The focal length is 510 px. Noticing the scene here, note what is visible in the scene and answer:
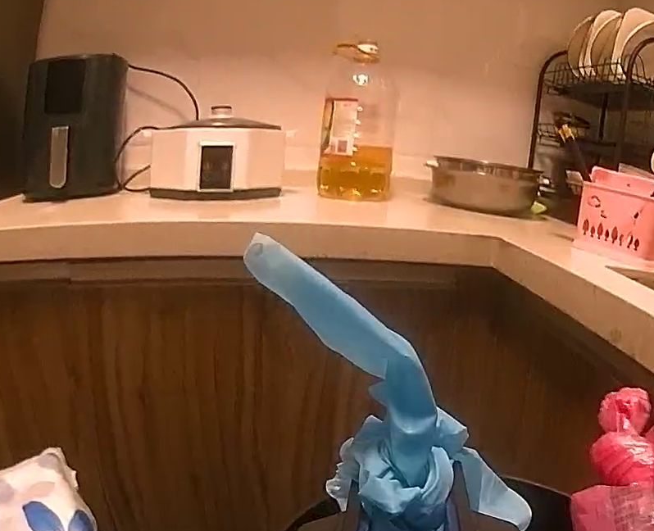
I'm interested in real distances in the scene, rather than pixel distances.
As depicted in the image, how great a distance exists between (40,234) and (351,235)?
0.450m

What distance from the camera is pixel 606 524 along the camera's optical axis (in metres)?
0.121

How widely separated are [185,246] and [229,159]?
10.73 inches

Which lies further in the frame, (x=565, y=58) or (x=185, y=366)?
(x=565, y=58)

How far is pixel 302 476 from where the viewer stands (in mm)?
804

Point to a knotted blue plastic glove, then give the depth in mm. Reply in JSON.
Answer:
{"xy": [389, 396], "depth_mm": 97}

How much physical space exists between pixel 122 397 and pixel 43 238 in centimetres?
27.4

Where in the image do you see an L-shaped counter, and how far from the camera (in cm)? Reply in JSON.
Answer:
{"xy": [249, 215], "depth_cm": 73.6}

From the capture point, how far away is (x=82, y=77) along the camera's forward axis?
918mm

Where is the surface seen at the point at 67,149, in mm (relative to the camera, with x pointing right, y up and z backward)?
(-515, 246, -893)

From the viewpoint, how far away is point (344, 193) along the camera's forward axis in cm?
104.2

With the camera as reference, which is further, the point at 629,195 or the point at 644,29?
the point at 644,29

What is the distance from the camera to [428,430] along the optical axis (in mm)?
96

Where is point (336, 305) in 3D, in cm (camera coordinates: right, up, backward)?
(0.2, -0.8, -10.8)

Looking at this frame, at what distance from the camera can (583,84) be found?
1078 mm

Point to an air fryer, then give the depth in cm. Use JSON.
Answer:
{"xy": [74, 124], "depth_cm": 91.0}

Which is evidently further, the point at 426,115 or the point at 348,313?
the point at 426,115

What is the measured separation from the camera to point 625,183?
66.3 centimetres

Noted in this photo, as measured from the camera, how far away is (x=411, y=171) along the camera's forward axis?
126.8 centimetres

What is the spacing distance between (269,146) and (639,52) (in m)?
0.785
